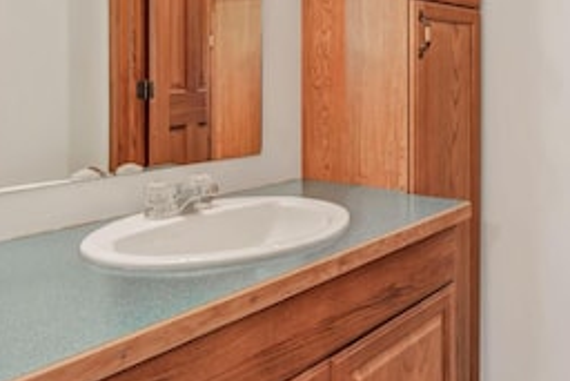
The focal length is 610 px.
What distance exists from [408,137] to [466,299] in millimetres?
642

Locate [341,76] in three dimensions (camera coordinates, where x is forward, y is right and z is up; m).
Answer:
(1.78, 0.17, 0.33)

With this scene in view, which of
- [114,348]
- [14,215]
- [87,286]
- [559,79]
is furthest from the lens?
[559,79]

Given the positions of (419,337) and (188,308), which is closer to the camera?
(188,308)

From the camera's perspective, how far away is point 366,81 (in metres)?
1.71

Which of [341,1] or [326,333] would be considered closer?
[326,333]

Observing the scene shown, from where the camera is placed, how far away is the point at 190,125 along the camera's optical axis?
65.6 inches

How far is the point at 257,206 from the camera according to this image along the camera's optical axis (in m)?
1.56

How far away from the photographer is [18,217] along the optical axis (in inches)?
55.8

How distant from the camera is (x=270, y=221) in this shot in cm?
157

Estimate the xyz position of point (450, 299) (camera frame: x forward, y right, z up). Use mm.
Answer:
(1512, 410, -268)

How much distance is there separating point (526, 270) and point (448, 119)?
58cm

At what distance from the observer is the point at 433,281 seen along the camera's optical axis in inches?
56.6

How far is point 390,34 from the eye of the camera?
1.62m

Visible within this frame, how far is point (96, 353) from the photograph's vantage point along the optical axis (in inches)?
33.5

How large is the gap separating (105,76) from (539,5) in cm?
122

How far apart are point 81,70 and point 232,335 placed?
0.74m

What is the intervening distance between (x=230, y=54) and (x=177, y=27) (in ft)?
0.56

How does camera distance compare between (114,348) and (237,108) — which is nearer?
(114,348)

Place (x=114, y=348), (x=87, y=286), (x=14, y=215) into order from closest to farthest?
(x=114, y=348) → (x=87, y=286) → (x=14, y=215)

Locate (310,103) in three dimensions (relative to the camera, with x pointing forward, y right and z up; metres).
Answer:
(1.87, 0.08, 0.26)

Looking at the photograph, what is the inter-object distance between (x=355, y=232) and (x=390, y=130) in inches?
19.5

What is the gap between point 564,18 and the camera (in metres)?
1.67
